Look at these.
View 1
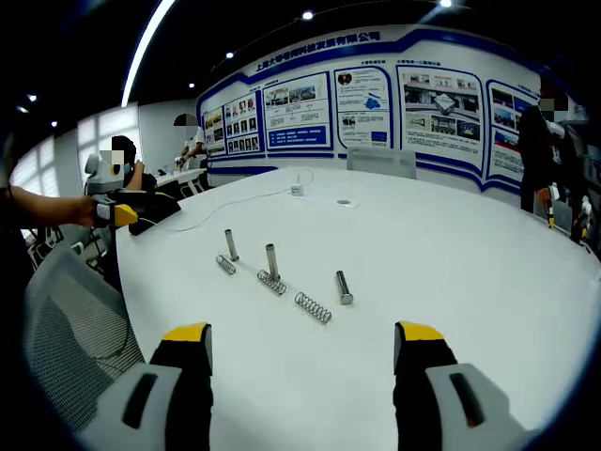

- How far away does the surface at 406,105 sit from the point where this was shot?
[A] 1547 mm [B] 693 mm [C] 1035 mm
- [A]
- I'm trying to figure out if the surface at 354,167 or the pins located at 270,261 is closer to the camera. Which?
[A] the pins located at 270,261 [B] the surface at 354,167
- [A]
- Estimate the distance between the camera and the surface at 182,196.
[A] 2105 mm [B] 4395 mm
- [A]
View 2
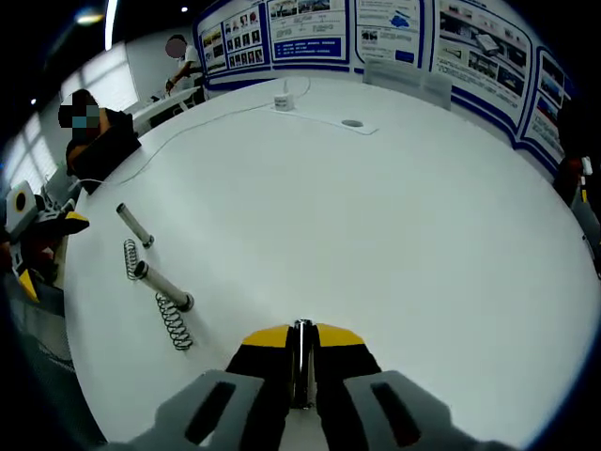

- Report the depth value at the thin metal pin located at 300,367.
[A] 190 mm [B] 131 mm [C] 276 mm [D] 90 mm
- [D]
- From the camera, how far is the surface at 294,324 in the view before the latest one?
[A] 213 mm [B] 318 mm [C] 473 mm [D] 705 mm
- [A]
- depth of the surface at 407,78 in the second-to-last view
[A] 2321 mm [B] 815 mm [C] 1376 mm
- [C]
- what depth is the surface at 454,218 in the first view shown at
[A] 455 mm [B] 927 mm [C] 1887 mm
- [A]
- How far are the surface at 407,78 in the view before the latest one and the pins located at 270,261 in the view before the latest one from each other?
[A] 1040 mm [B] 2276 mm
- [B]
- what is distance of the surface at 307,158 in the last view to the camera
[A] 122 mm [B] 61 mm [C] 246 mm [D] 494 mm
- [C]
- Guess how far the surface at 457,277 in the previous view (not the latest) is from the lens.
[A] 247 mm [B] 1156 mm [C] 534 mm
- [A]
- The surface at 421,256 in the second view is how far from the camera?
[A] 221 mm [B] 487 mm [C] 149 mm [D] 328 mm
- [C]
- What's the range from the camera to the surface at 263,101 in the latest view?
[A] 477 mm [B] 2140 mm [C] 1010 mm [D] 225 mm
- [A]
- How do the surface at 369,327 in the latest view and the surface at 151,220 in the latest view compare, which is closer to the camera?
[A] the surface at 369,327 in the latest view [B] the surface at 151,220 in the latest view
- [A]
